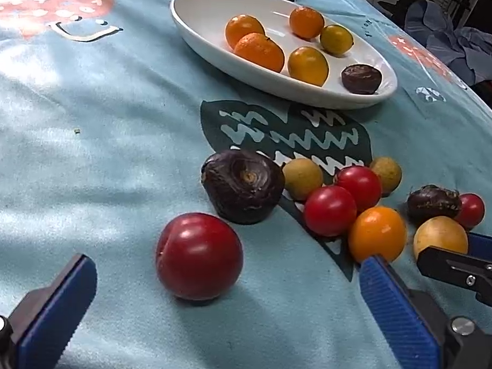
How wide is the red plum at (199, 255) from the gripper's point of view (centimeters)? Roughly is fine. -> 4 centimeters
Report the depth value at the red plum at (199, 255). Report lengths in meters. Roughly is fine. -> 0.13 meters
